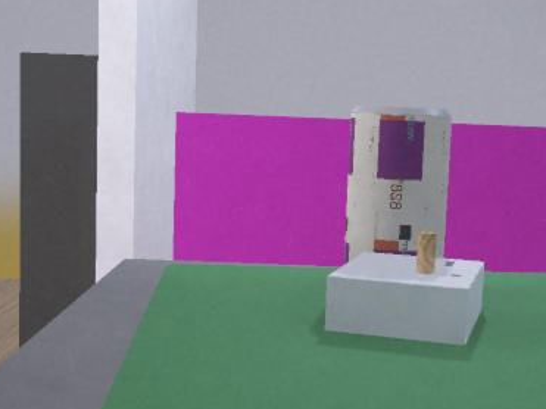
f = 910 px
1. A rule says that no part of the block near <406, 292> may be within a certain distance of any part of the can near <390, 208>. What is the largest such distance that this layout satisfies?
0.5 cm
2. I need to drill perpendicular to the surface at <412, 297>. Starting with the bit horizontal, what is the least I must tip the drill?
0 deg
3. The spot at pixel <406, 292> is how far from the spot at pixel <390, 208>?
10.5 cm
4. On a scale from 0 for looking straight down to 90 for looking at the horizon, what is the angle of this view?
84 deg
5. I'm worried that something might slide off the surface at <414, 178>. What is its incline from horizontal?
90 deg
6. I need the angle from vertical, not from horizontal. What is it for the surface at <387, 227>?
0 deg
